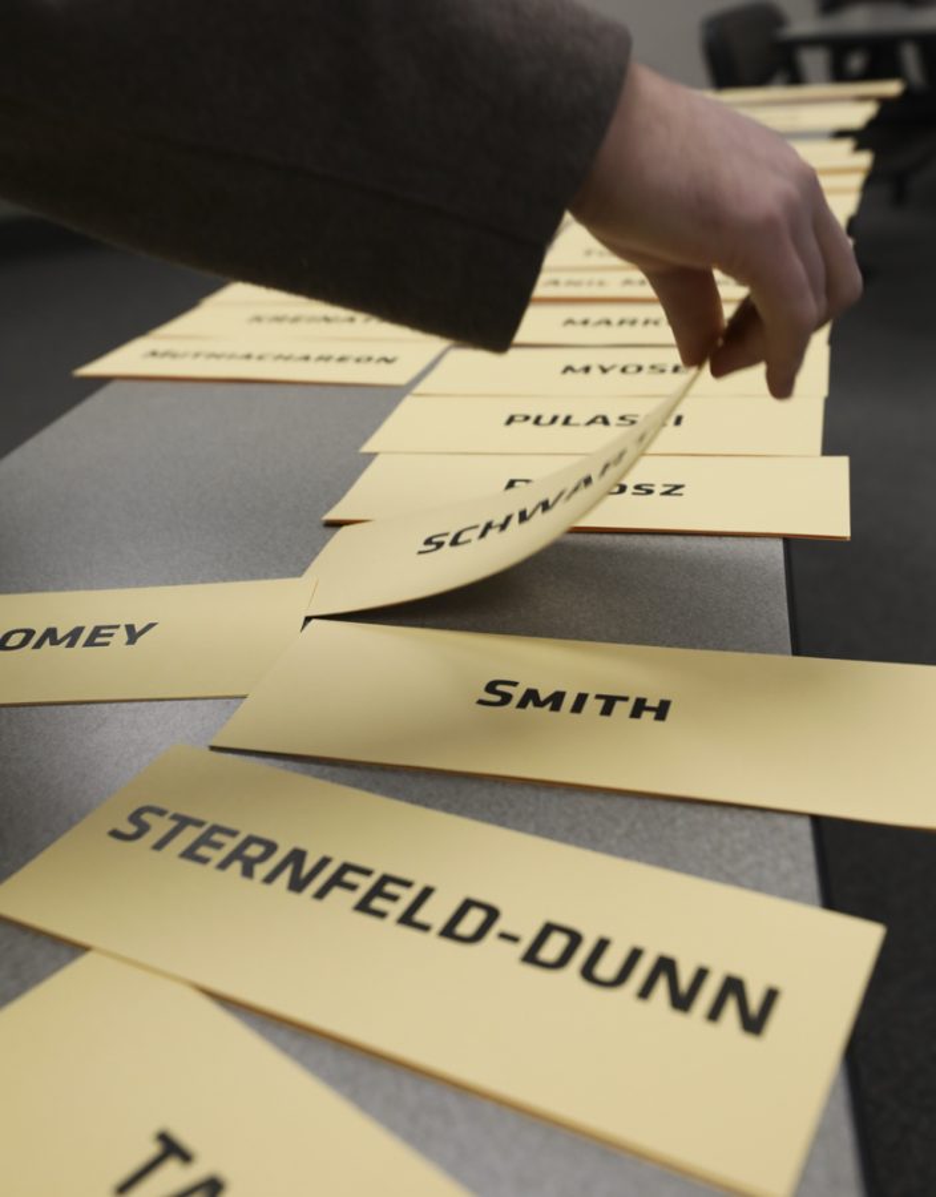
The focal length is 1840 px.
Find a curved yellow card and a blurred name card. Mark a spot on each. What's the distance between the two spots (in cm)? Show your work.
Curved yellow card: at (471, 530), depth ~ 92.7 cm
Blurred name card: at (633, 498), depth ~ 99.5 cm
Gap across the image ~ 9.0 cm
Depth gap = 99.5 - 92.7 = 6.8 cm
Distance = sqrt(gap across the image**2 + depth gap**2) = sqrt(9.0**2 + 6.8**2) = 11.3 cm
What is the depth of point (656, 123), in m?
0.766
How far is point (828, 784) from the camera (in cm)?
74.3
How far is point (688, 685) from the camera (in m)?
0.813
